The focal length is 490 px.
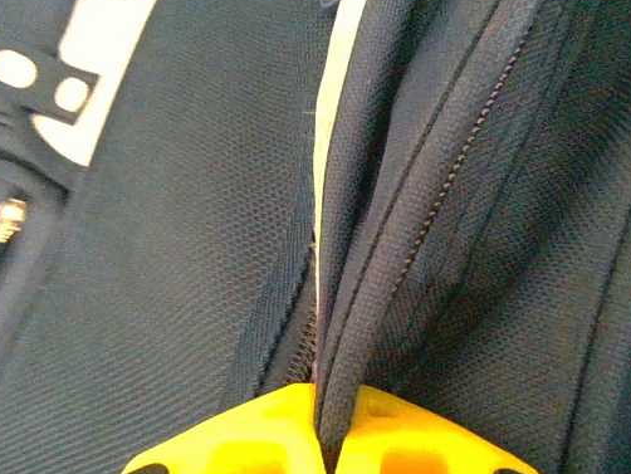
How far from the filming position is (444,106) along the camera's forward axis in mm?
66

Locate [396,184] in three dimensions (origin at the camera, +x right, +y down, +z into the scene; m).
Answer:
(0.011, -0.007, 0.067)

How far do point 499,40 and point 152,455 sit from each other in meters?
0.073

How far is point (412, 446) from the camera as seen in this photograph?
0.226 ft

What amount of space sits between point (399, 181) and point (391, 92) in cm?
2.0

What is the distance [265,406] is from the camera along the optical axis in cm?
8.0

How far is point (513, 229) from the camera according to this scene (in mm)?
83

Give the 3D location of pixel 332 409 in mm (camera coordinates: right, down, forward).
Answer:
(2, 24, 68)

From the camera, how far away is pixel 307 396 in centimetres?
8.4

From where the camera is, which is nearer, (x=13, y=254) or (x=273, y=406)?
(x=273, y=406)

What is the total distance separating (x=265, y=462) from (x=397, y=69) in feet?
0.208

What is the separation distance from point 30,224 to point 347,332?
0.190m

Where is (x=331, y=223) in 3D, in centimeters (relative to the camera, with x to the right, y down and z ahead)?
(0.3, -0.2, 7.8)

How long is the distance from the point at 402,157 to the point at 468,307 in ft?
0.102

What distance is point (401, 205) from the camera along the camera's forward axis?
6.5 cm

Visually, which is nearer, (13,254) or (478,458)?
(478,458)

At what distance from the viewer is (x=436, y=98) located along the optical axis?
0.067 metres

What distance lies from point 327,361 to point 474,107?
0.040m

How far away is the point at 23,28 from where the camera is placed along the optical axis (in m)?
0.220

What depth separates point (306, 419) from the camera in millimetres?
76
